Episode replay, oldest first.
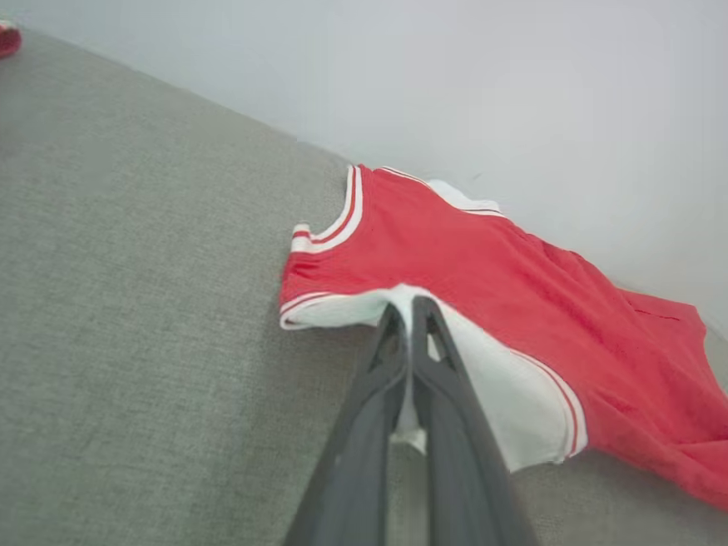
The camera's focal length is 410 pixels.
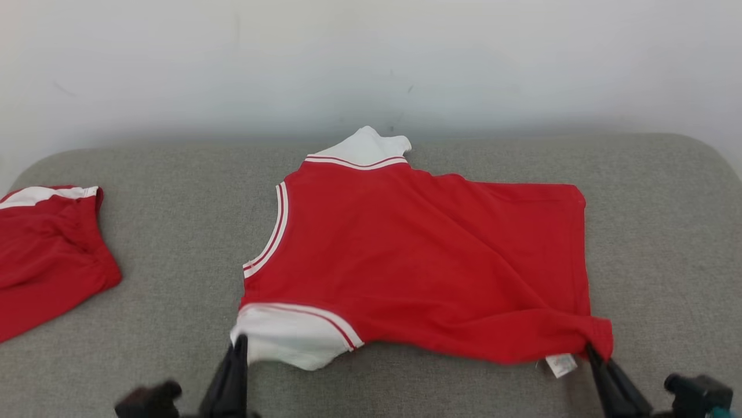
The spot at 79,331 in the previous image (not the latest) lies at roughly 17.0 centimeters from the camera.
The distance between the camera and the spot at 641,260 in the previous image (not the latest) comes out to 68.4 centimeters.
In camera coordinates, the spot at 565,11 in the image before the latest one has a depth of 48.5 centimeters.
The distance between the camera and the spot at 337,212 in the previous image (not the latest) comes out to 31.5 centimeters.
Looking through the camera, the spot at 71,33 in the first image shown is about 51.5 centimeters away.
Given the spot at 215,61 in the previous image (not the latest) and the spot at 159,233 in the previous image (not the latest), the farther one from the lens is the spot at 215,61 in the previous image (not the latest).
